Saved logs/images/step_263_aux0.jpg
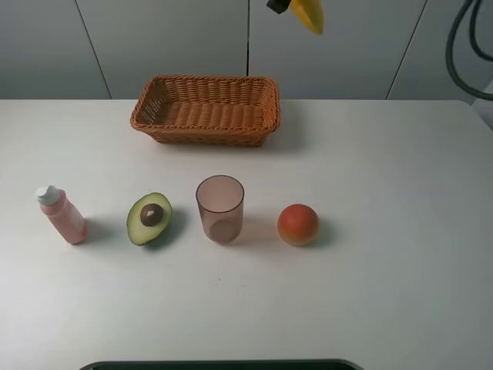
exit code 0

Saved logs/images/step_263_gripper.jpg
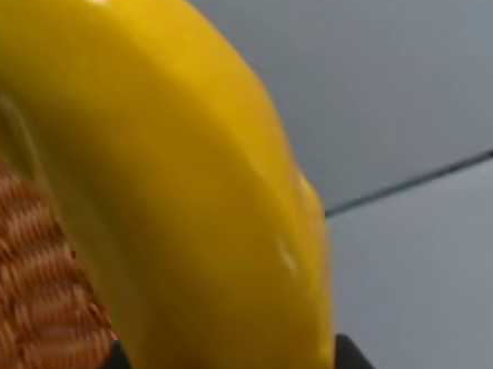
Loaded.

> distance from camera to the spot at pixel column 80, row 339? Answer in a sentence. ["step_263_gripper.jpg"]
The camera is 398 mm from the spot at pixel column 80, row 339.
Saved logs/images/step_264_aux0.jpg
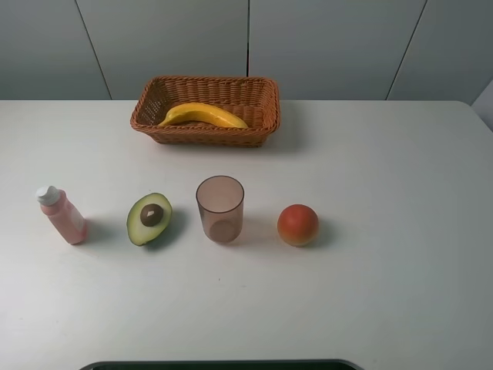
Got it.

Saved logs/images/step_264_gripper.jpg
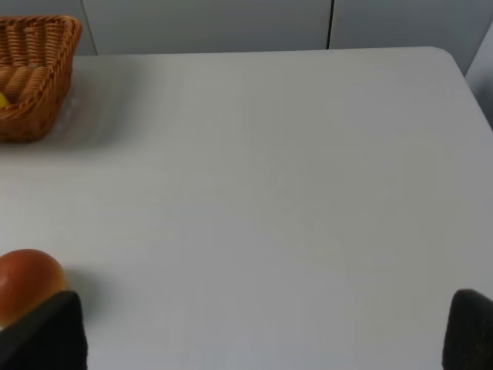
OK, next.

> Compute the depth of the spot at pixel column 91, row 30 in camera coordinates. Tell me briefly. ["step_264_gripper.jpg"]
Maybe 803 mm.
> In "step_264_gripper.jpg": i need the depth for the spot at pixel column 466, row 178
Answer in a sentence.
It's 507 mm away.
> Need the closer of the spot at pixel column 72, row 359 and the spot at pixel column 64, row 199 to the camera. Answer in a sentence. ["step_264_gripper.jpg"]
The closer one is the spot at pixel column 72, row 359.
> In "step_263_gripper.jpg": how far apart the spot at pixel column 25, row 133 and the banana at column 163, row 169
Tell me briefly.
Close to 16 mm.
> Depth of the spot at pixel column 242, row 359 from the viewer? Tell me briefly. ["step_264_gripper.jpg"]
376 mm.
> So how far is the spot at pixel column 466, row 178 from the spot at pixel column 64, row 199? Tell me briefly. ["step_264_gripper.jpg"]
423 mm
